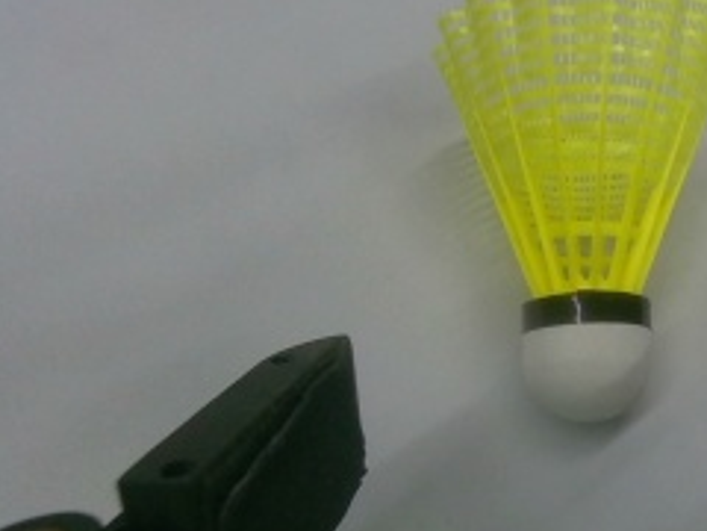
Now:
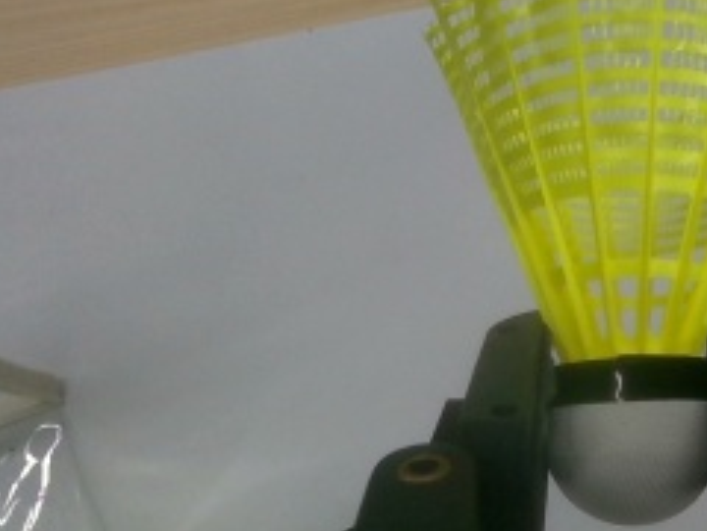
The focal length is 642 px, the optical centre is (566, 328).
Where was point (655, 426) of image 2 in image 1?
moved
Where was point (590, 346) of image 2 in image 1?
moved
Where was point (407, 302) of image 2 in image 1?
[308, 242]
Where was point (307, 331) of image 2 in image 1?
[99, 313]
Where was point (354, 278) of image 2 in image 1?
[202, 207]
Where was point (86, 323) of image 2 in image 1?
out of view
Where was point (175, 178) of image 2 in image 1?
out of view
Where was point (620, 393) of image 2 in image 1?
moved
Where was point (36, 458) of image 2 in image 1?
out of view
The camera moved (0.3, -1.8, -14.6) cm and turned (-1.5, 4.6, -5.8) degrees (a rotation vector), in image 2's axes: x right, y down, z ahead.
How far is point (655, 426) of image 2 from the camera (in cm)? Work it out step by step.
Same point in image 1: it moved, so can't triangulate
Depth by eye ≈ 8.7 cm
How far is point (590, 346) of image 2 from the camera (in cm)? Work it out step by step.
Same point in image 1: it moved, so can't triangulate
Depth by eye ≈ 8.9 cm
